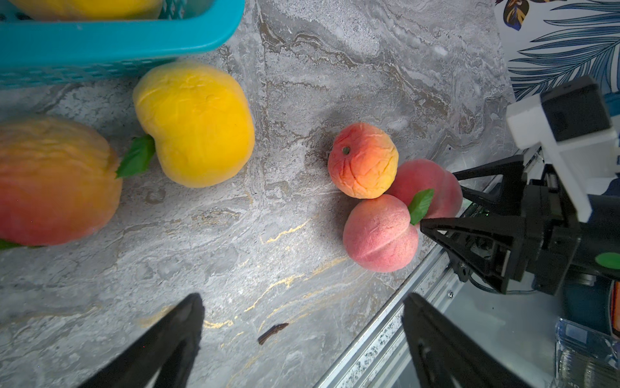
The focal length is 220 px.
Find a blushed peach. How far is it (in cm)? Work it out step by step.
Location: (379, 236)
Edge pixels: (345, 250), (409, 222)
Apparent size = √((409 − 345)² + (250 − 222)²) = 70 px
Real size ≈ 6.6 cm
Distance = focal length × real size / apparent size = 220 × 6.6 / 70 = 20.7 cm
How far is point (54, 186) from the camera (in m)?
0.107
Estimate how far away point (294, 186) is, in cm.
23.1
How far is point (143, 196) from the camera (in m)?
0.173
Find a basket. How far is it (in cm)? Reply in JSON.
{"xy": [50, 51], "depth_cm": 7.7}
